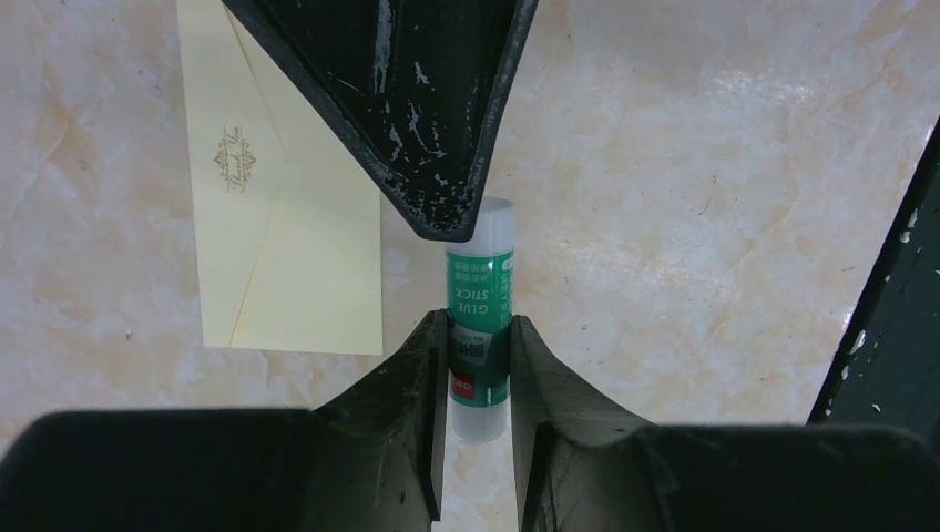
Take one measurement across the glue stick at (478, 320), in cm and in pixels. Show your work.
Physical size ≈ 1.7 cm
Edges: (449, 320), (510, 320)
Size in the image = 510 - 449 = 61 px
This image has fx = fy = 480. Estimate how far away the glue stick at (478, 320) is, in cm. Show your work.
Distance from the camera = focal length * physical size / size in the image = 480 * 1.7 / 61 = 13.4 cm
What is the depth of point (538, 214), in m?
0.258
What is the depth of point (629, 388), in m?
0.271
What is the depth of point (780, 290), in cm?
25.4
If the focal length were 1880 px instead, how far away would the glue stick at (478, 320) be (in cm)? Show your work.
Distance from the camera = focal length * physical size / size in the image = 1880 * 1.7 / 61 = 52.4 cm
